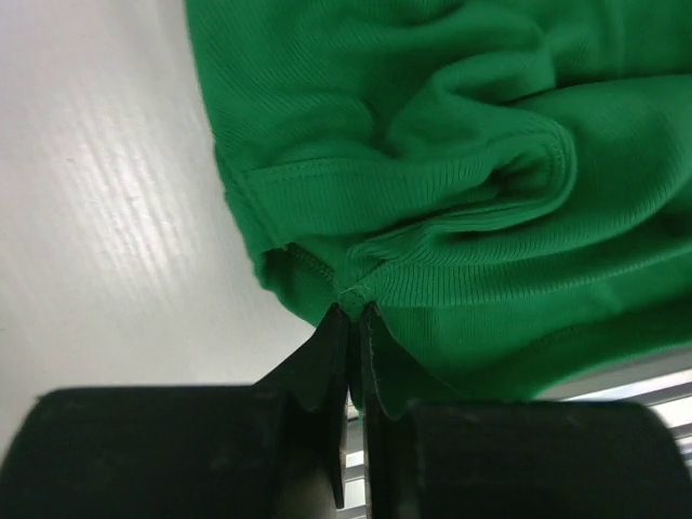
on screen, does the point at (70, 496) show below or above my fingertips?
below
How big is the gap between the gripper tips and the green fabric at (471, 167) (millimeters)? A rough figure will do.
63
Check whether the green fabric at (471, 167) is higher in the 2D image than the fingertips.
yes
